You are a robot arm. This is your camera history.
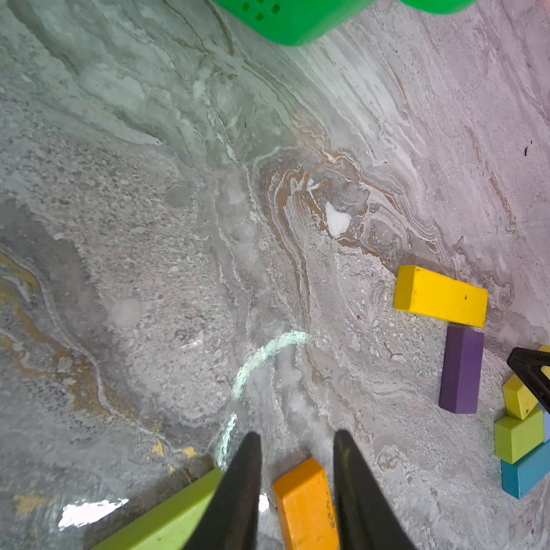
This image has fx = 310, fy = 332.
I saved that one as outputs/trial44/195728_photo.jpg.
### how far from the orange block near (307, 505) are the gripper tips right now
Around 97 millimetres

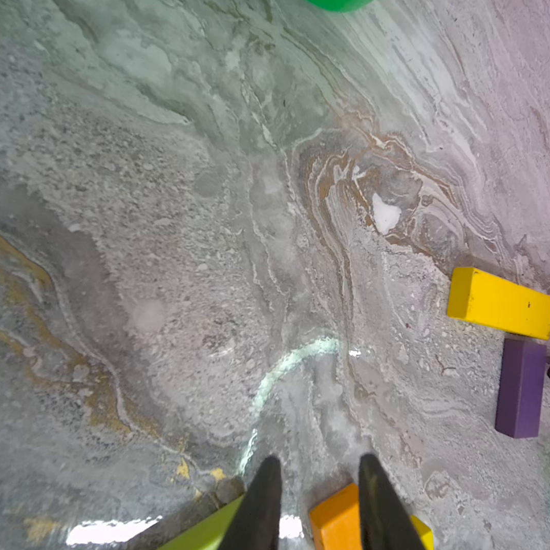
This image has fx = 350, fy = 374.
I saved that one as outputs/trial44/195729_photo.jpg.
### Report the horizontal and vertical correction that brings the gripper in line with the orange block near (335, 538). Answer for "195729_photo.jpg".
Right 7 millimetres / down 86 millimetres

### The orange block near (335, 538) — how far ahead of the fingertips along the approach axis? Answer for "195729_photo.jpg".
Around 29 millimetres

